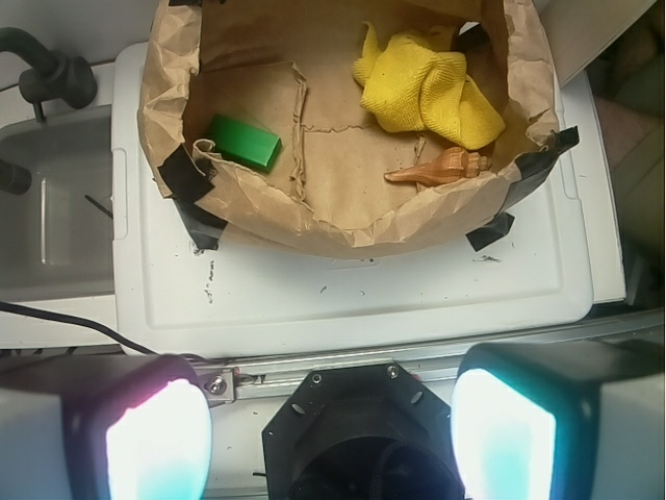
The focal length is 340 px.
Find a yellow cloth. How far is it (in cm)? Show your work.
Location: (419, 88)
Endpoints: (353, 67), (484, 97)
Size in the image = √((484 − 353)² + (97 − 67)²) = 134 px
Actual size ≈ 11.3 cm
Depth = focal length × actual size / size in the image = 340 × 11.3 / 134 = 28.7 cm
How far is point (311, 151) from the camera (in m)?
0.301
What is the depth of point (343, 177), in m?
0.300
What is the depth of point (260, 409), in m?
0.285
